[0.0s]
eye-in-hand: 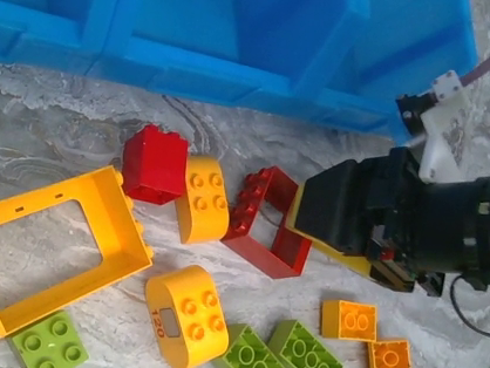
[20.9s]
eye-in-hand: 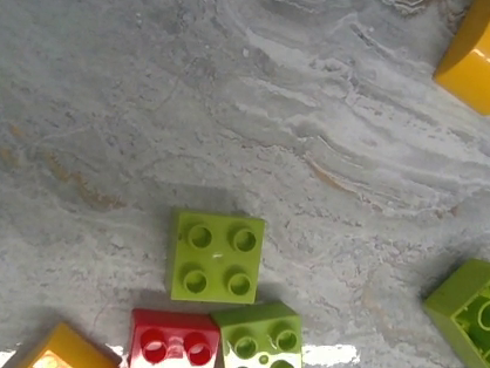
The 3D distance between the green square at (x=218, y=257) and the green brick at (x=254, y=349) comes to 37mm.
